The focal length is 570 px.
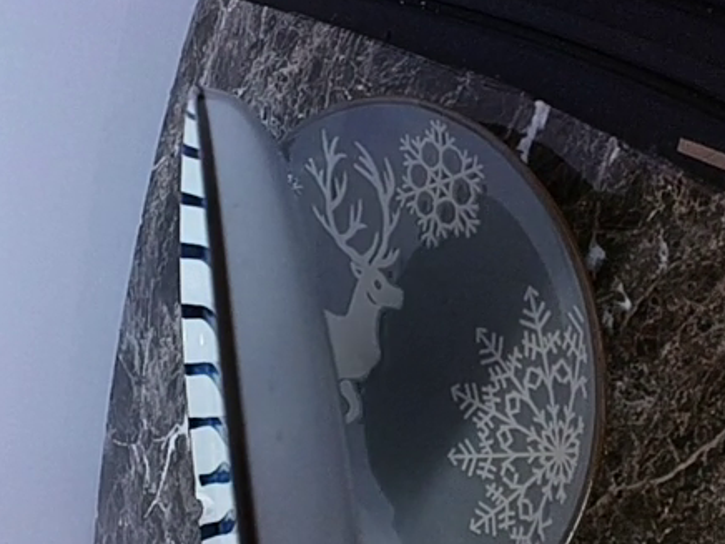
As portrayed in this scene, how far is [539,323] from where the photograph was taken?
165mm

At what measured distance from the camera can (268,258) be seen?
0.071 metres

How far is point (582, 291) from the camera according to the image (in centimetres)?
14.6

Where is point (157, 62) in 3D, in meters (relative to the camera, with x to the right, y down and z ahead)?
(-0.159, -0.166, 0.408)

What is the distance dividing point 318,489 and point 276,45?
277mm

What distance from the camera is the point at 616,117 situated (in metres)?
0.169

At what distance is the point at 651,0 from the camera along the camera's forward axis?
0.178m

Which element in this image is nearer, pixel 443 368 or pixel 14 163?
pixel 443 368

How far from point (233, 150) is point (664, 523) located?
6.19 inches

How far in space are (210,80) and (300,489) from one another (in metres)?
0.336

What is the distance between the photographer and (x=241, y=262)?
70mm

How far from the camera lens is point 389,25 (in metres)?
0.245

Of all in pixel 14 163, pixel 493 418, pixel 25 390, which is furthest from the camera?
pixel 25 390

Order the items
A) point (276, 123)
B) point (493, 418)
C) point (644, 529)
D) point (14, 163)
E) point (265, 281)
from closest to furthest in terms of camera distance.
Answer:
point (265, 281)
point (644, 529)
point (493, 418)
point (276, 123)
point (14, 163)

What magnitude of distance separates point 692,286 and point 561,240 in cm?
4.1

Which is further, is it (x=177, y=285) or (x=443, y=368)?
(x=177, y=285)

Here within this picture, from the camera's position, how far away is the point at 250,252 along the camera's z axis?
0.071 m

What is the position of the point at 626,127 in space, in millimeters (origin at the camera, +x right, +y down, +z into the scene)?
(85, -46, 166)

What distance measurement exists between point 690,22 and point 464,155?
98 mm

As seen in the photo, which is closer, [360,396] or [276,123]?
[360,396]

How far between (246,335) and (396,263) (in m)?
0.152

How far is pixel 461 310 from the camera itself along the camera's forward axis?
0.627 ft

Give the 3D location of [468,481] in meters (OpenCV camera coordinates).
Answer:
(0.037, 0.072, 0.186)
